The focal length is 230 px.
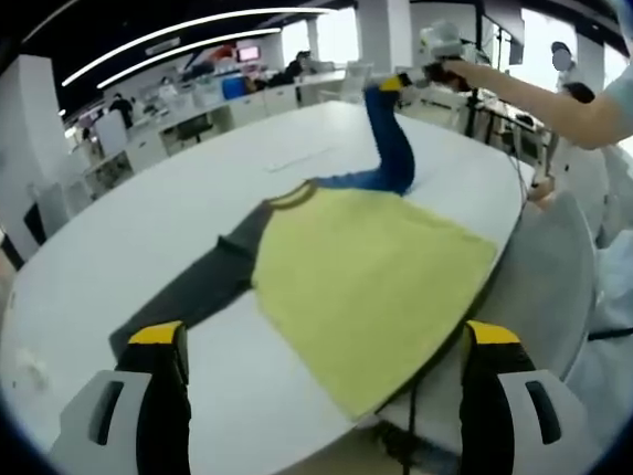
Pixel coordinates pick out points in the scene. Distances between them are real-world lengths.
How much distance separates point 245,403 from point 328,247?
0.909 ft

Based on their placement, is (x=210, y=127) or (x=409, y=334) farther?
(x=210, y=127)

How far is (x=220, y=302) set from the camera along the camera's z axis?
337 mm

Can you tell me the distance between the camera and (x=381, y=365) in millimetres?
246

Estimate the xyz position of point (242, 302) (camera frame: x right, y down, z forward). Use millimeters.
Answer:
(-113, 99, 337)

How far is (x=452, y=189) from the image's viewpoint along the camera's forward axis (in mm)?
493

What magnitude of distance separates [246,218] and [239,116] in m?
2.163

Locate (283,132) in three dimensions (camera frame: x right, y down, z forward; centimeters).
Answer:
(-14.0, -43.7, 90.0)

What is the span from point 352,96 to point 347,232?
7.866 ft

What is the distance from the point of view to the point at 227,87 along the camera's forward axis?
6.539 ft

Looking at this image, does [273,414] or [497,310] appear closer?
[273,414]

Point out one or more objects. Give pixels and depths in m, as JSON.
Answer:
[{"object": "white table", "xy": [125, 244], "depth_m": 0.472}, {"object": "yellow shirt", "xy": [368, 278], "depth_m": 0.344}]

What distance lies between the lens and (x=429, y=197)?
47.7 cm

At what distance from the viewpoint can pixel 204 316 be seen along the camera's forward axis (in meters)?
0.320

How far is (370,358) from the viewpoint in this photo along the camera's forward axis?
0.255 meters

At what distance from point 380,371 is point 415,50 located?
5.493 meters

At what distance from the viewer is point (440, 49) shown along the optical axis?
0.844ft

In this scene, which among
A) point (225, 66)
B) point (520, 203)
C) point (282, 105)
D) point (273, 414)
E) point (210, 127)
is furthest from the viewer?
point (225, 66)
